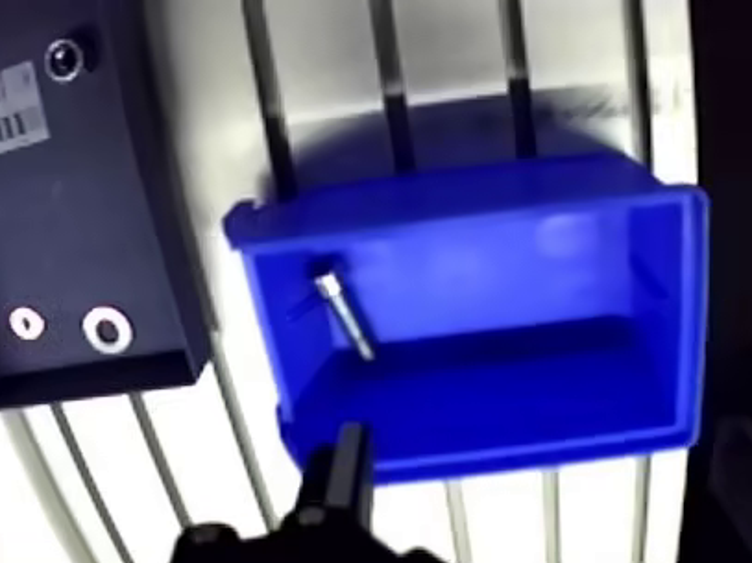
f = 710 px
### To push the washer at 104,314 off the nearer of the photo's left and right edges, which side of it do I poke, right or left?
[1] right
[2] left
[1]

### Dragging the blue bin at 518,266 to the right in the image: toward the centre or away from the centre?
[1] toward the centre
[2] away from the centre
[2]

